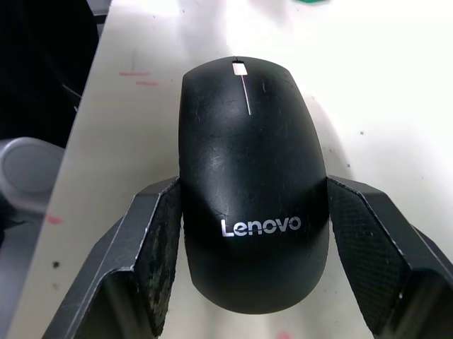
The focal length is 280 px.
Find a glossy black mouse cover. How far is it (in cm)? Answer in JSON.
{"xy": [255, 213], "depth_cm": 8.5}
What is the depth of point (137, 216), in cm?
6.4
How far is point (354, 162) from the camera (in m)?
0.166
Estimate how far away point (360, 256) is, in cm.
7.1
